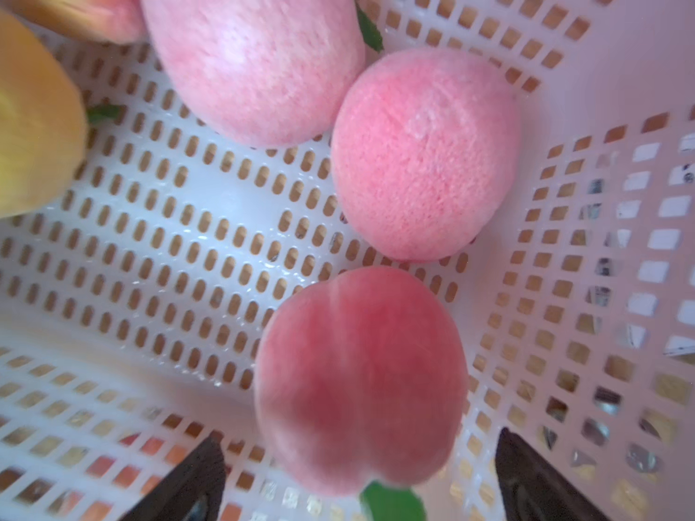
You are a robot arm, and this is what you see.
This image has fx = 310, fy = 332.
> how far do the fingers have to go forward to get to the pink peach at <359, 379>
10 mm.
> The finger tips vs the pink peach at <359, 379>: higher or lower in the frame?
Lower.
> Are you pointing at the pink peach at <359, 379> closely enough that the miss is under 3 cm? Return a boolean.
True
